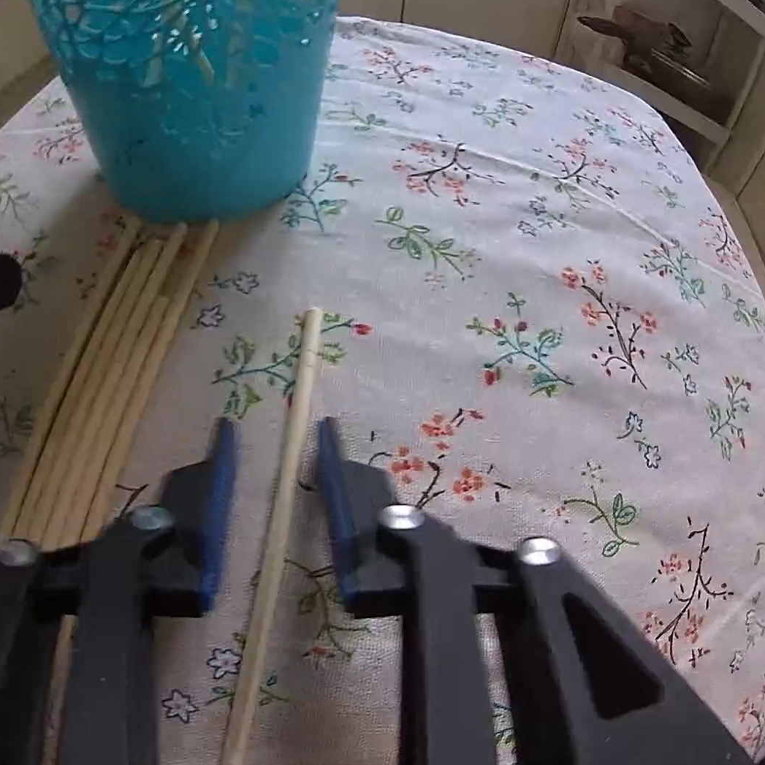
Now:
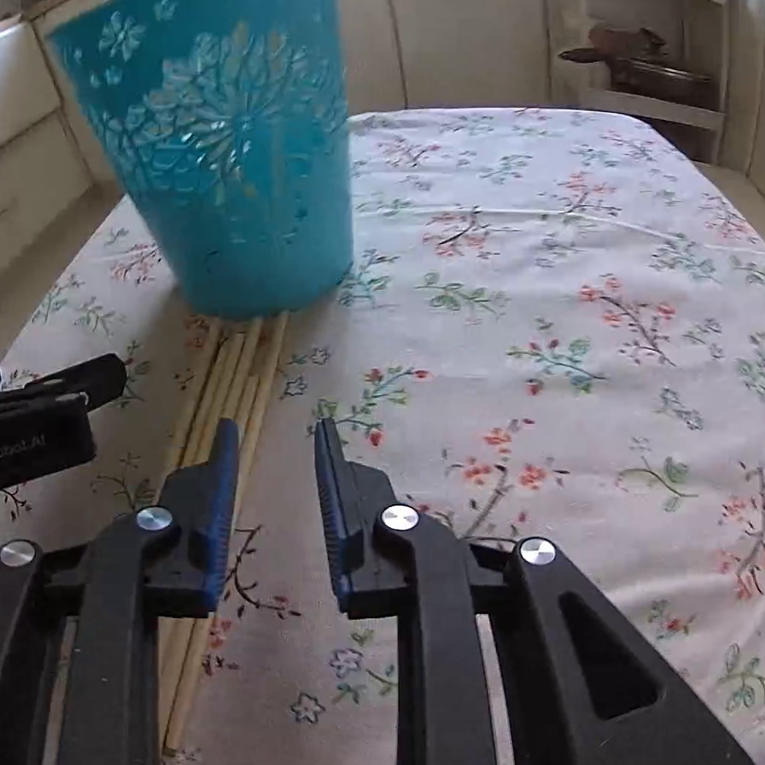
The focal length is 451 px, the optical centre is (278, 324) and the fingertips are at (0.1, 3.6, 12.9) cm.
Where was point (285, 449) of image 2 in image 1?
[186, 390]
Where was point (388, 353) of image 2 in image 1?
[328, 295]
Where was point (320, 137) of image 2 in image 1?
[296, 23]
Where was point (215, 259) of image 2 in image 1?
[140, 149]
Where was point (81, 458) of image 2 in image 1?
out of view
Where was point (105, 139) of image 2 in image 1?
out of view
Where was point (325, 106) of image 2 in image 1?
out of view
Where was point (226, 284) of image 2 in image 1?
[150, 179]
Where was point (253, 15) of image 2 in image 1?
out of view
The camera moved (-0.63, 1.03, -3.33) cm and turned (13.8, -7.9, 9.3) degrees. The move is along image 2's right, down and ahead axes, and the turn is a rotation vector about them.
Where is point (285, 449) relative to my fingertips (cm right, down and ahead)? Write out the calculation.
In image 1: (186, 390)
Lens distortion: small
Without the rotation = (186, 390) rotated by (-13.8, 7.9, -9.3) degrees = (267, 515)
Disparity in y = 515 - 449 = 66 px
Pixels from centre = 515 - 324 = 191 px
Depth = (focal length · move down - pixels from centre · move ahead) / disparity = (451 · 1.03 - 191 · (-3.33)) / 66 = (464.53 - (-636.03)) / 66 = 1100.56 / 66 = 16.7 cm
Right of the camera ≈ 0.3 cm
Down from the camera ≈ 4.8 cm
From the fingertips = (right, down, depth) - fingertips = (0.3, 4.8, 16.7) - (0.1, 3.6, 12.9) = (0.2, 1.2, 3.8) cm
Would the fingertips close on that exact spot? no
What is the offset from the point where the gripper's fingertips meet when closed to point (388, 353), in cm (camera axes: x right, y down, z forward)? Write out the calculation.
In image 1: (328, 295)
Lens distortion: small
Without the rotation = (328, 295) rotated by (-13.8, 7.9, -9.3) degrees = (397, 392)
Disparity in y = 392 - 353 = 39 px
Pixels from centre = 392 - 324 = 68 px
Depth = (focal length · move down - pixels from centre · move ahead) / disparity = (451 · 1.03 - 68 · (-3.33)) / 39 = (464.53 - (-226.44)) / 39 = 690.97 / 39 = 17.7 cm
Right of the camera = (x - centre x) · depth / focal length = (388 - 278) · 17.7 / 451 = 4.3 cm
Down from the camera = (y - centre y) · depth / focal length = (353 - 324) · 17.7 / 451 = 1.1 cm
From the fingertips = (right, down, depth) - fingertips = (4.3, 1.1, 17.7) - (0.1, 3.6, 12.9) = (4.2, -2.5, 4.8) cm
Would the fingertips close on that exact spot? no
